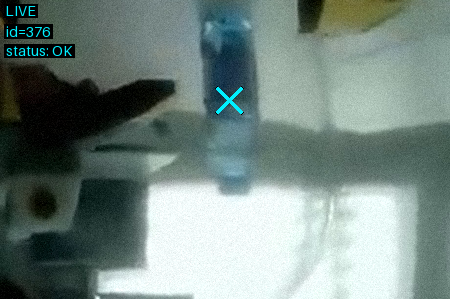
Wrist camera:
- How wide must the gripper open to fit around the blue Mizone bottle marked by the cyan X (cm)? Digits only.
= 6.3
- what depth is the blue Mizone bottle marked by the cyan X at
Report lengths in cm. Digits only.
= 44.3
